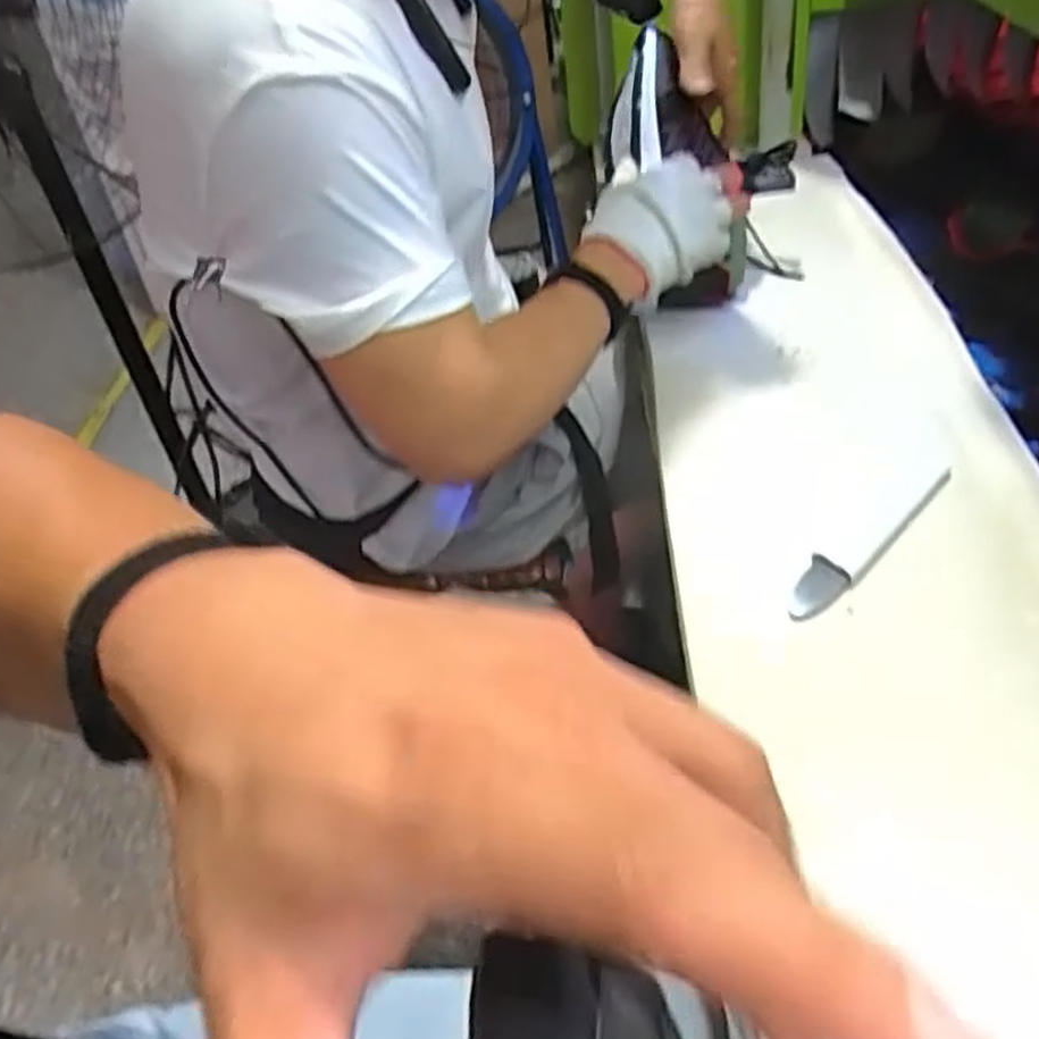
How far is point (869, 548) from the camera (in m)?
0.552
